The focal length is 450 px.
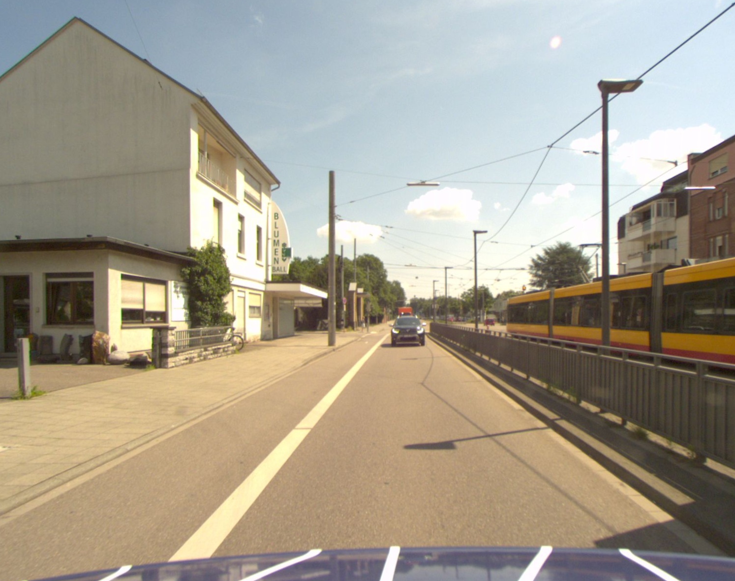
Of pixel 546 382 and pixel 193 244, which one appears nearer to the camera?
pixel 546 382

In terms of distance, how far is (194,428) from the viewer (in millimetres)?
7033

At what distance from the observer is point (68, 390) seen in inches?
377

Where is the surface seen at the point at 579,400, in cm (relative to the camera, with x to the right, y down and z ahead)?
(317, 164, 637)

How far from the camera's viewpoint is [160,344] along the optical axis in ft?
40.8

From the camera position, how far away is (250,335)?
80.1 ft

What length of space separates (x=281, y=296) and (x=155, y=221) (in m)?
13.1

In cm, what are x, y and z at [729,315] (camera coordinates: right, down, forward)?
(985, 67, 1150)

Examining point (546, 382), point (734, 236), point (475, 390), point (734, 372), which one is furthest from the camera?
point (734, 236)

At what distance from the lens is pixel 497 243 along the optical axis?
79.5 ft

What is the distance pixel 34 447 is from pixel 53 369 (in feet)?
26.2

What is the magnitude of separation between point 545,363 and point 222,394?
6.75 metres

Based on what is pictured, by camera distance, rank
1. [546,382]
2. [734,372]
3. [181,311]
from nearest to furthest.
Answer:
[546,382] → [734,372] → [181,311]

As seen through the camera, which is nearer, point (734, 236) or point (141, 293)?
point (141, 293)

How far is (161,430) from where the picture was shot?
6.81 m

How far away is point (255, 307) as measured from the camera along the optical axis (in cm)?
2595

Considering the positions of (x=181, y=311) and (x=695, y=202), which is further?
(x=695, y=202)

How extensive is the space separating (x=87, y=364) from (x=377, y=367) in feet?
27.3

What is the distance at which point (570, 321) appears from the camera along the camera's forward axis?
23.1m

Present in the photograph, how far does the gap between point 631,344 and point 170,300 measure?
56.5ft

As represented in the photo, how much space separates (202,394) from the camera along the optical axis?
969 centimetres

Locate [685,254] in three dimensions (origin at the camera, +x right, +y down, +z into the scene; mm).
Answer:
(26768, -2967, 36221)

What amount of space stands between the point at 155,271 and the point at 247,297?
886cm
